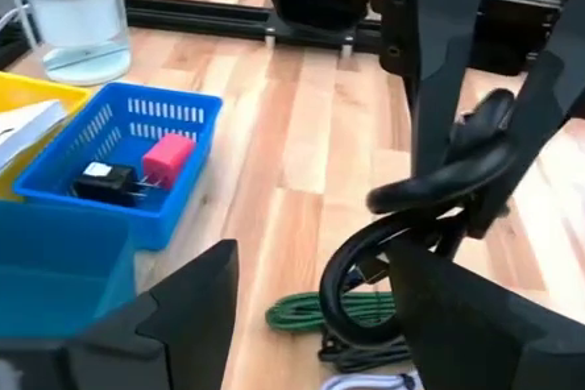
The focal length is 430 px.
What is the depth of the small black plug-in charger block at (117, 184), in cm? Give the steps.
Actual size ≈ 4.7 cm
Edges: (78, 177), (139, 188)
Size in pixels = sqrt((139 - 78)^2 + (188 - 177)^2) = 62 px
Depth = focal length * actual size / size in pixels = 430 * 4.7 / 62 = 32.6 cm
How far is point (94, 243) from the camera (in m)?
0.284
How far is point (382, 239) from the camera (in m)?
0.110
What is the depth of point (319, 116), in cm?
47.9
